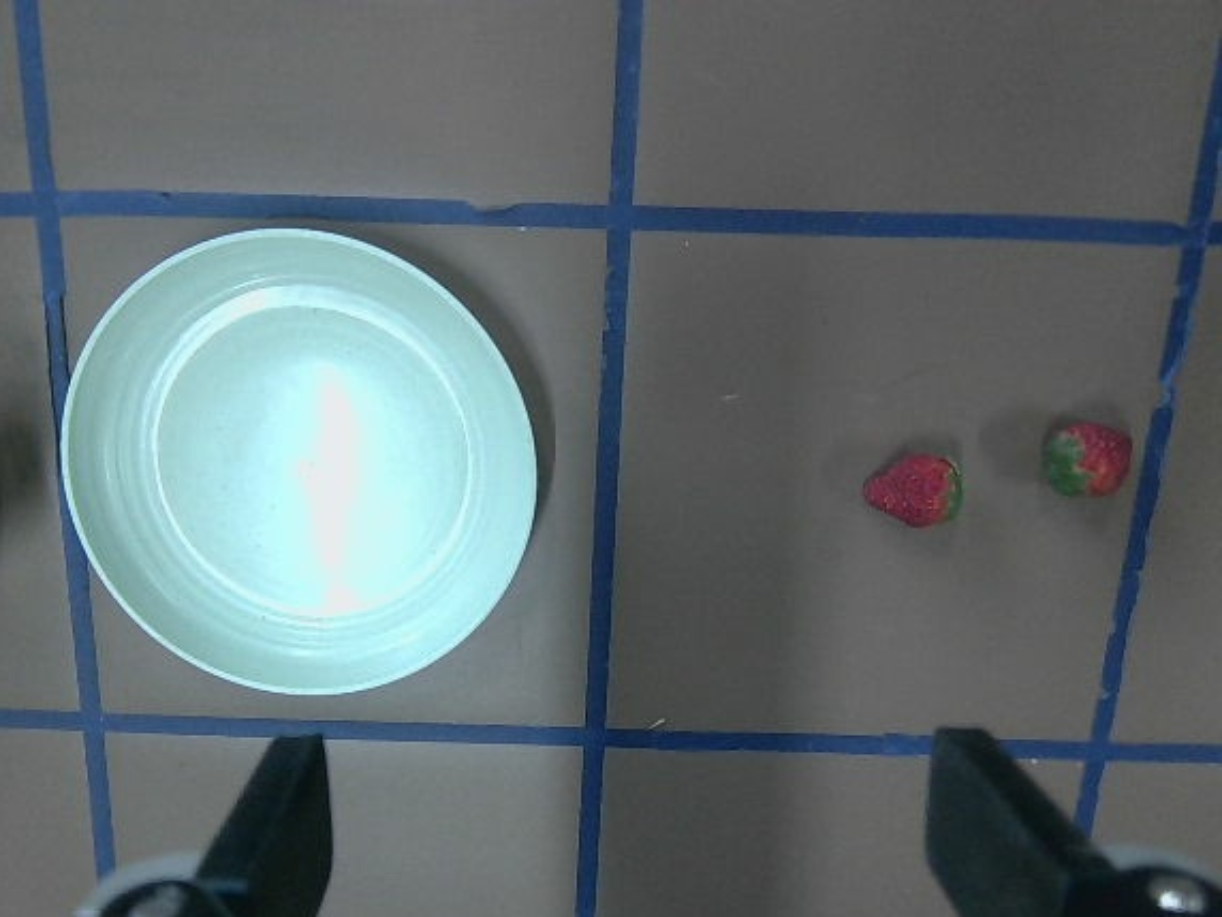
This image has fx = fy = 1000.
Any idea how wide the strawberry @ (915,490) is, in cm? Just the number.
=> 3.9
